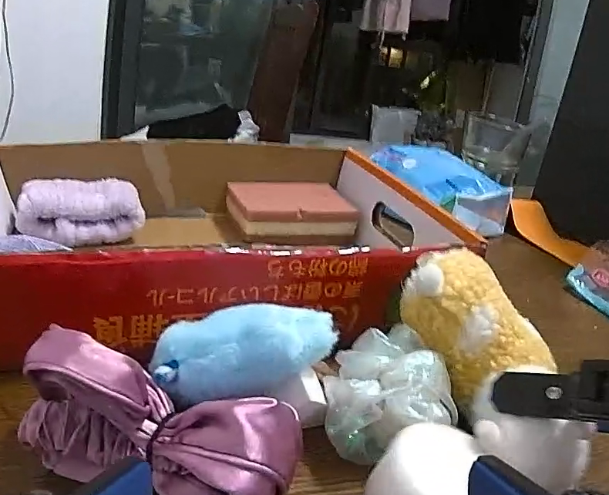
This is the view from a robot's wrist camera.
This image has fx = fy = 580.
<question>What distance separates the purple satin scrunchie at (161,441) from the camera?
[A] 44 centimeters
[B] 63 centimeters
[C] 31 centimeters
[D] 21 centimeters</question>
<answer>[D]</answer>
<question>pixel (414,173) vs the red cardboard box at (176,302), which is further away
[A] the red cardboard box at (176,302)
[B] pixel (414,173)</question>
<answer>[B]</answer>
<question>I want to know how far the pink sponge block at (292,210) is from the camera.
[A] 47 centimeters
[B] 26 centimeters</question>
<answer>[A]</answer>
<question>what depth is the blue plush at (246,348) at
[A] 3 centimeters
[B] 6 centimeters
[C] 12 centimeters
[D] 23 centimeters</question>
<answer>[D]</answer>
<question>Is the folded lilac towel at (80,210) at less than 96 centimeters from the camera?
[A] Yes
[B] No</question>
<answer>[A]</answer>
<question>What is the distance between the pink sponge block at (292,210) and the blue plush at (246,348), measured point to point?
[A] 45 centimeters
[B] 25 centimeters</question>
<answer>[B]</answer>
